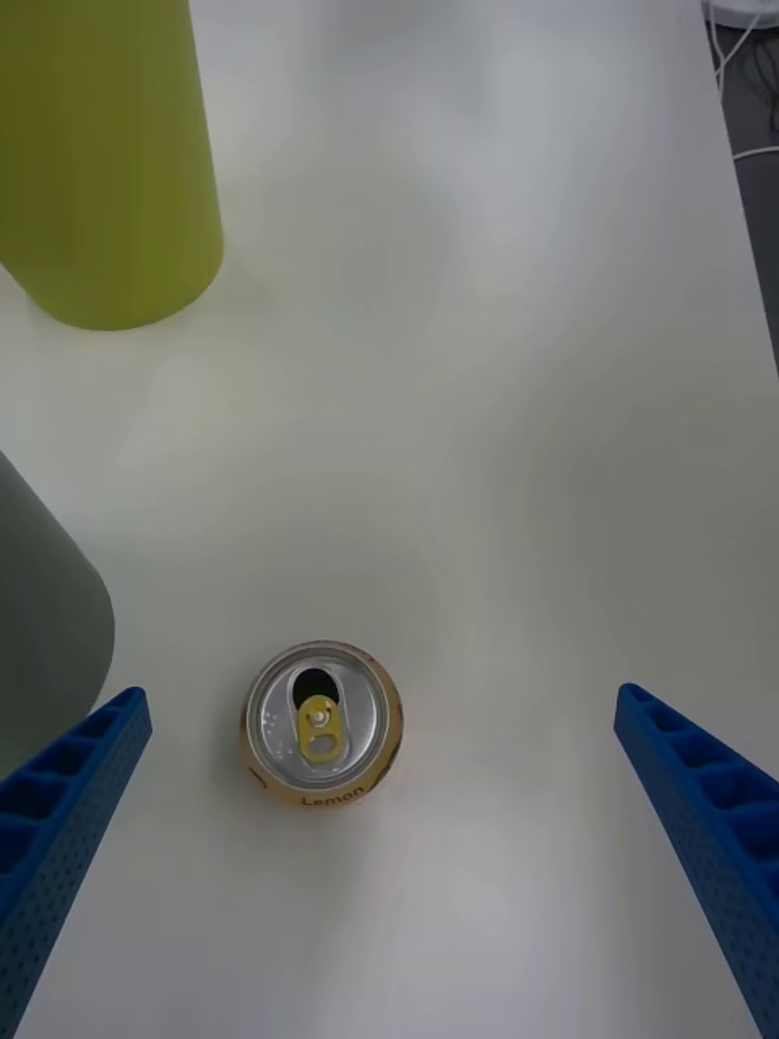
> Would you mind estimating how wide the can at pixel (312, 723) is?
6.3 centimeters
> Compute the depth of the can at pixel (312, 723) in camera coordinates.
24.5 centimeters
